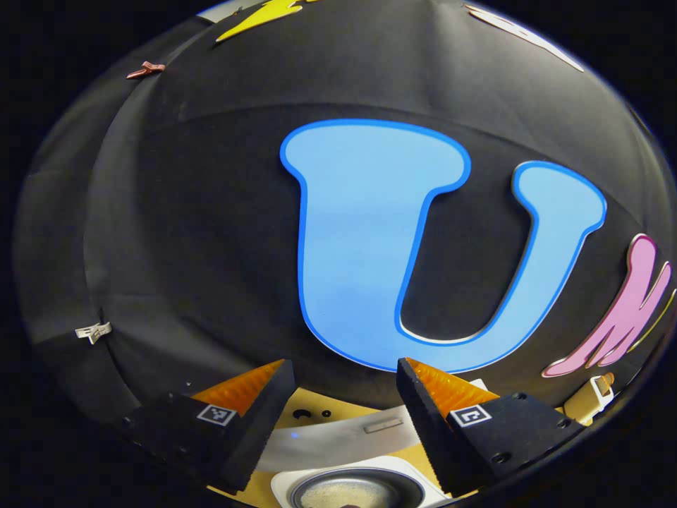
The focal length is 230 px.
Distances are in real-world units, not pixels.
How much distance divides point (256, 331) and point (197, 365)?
0.277 metres

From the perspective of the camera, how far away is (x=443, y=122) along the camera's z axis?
0.153 metres

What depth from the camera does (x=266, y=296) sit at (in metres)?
0.282

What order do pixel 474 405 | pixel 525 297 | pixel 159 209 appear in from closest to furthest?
pixel 474 405, pixel 525 297, pixel 159 209

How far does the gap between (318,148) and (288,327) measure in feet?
0.828

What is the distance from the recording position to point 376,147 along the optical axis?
0.180m

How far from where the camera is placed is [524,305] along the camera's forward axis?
0.184m

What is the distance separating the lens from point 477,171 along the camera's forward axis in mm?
161

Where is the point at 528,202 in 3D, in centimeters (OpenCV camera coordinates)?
(17.6, -5.6, 15.0)

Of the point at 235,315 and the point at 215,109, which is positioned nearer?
the point at 215,109

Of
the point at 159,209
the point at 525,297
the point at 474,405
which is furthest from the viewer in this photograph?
the point at 159,209

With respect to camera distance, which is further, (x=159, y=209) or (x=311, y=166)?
(x=159, y=209)

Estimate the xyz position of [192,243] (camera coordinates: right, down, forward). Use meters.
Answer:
(-0.222, -0.021, 0.293)

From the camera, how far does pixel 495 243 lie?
17.7 centimetres

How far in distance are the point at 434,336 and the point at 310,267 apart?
6.71 inches

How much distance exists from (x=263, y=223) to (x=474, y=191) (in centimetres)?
21.9

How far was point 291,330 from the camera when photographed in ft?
0.955

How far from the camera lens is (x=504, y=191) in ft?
0.517

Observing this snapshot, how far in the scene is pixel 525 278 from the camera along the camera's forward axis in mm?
175

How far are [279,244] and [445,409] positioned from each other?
0.751 feet

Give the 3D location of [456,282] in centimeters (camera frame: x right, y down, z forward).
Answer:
(11.8, 3.2, 20.3)

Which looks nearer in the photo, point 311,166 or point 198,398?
point 198,398

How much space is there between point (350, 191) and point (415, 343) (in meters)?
0.206
